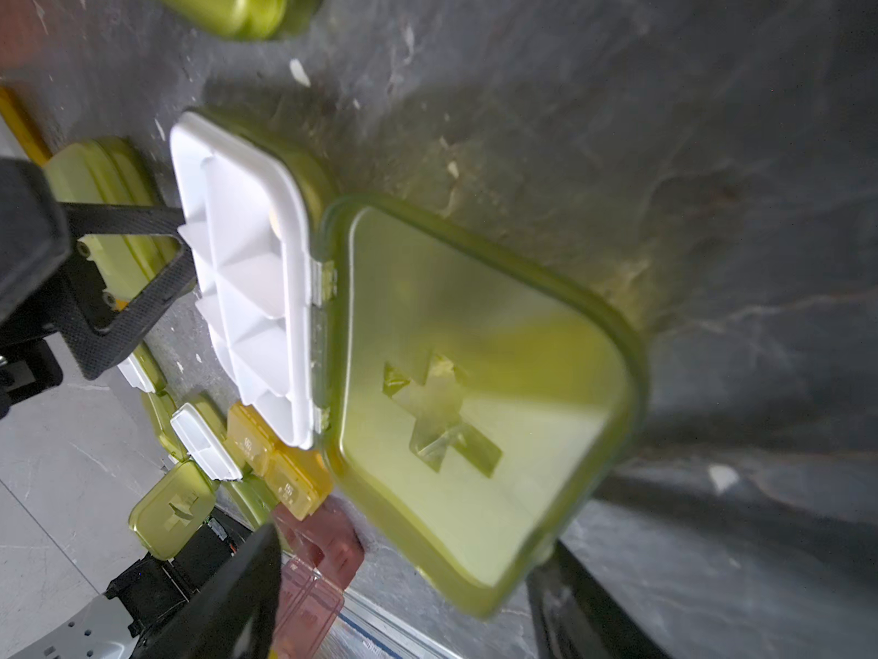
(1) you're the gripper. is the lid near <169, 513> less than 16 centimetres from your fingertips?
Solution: Nope.
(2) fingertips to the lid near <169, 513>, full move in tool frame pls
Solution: Left: 22.9 centimetres; down: 21.4 centimetres; forward: 17.7 centimetres.
